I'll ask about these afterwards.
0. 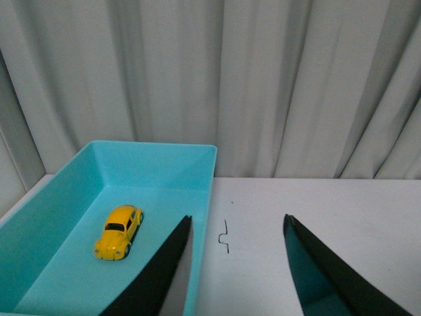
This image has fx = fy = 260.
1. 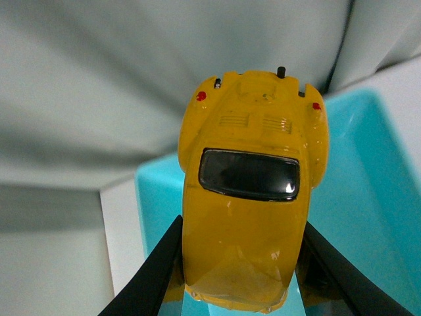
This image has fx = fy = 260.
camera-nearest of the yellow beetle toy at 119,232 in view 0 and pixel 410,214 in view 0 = The yellow beetle toy at 119,232 in view 0
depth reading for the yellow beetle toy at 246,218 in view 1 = 7.1 centimeters
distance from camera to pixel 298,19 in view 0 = 39.8 centimeters
